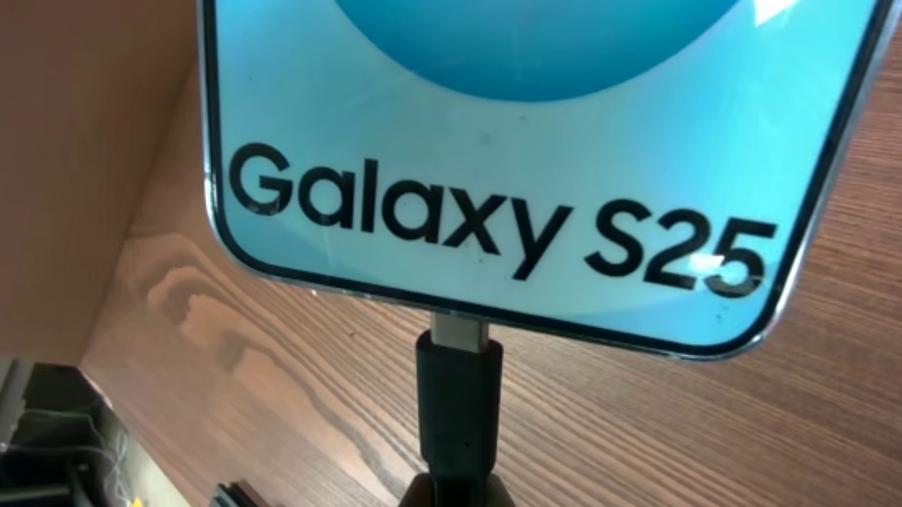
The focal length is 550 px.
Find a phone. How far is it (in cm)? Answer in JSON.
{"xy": [533, 164], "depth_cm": 6.0}
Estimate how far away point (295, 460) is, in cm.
48.6
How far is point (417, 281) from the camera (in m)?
0.067
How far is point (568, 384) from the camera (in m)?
0.360
